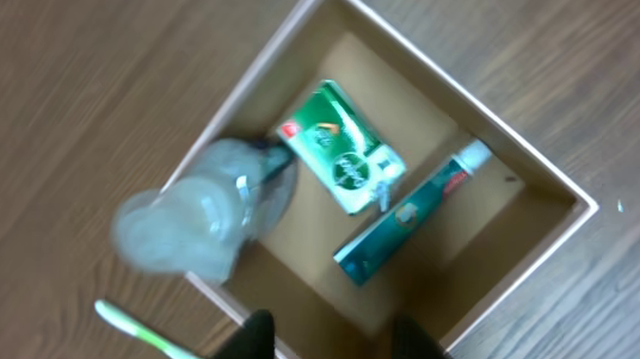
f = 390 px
(1) I'm trying to figure out if the spot at pixel (401, 346) or the spot at pixel (360, 334) is closer to the camera. Which?
Solution: The spot at pixel (401, 346)
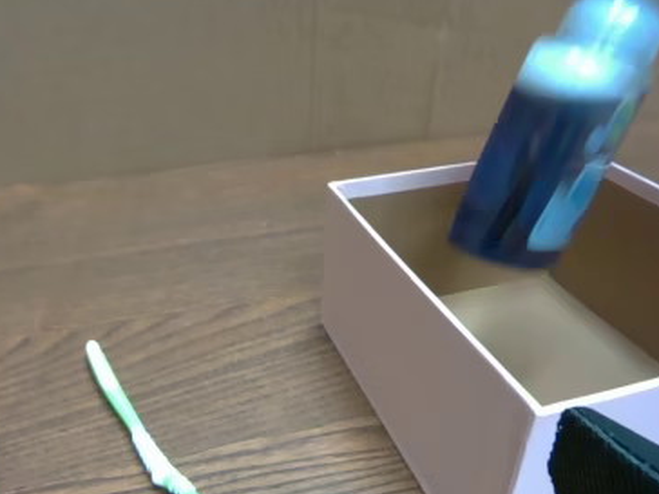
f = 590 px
(2) I'm trying to figure out if the spot at pixel (426, 359) or the spot at pixel (364, 351) is closer to the camera. Which?
Solution: The spot at pixel (426, 359)
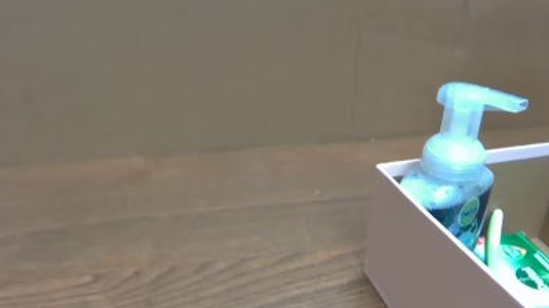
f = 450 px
(3) I'm trying to figure out if the spot at pixel (157, 223) or the spot at pixel (8, 288) is closer to the camera. Which?
Solution: The spot at pixel (8, 288)
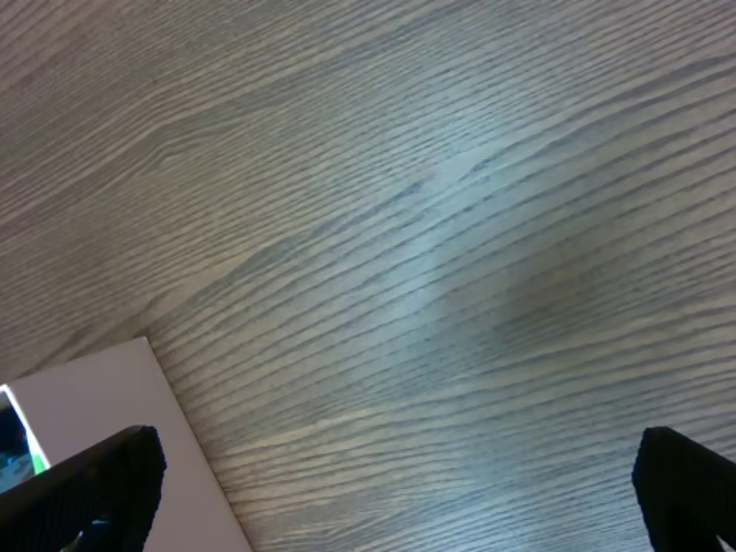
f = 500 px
(4) I'm trying to figure out if the spot at pixel (379, 151) or the spot at pixel (69, 221) is closer to the camera. Which?
Solution: The spot at pixel (379, 151)
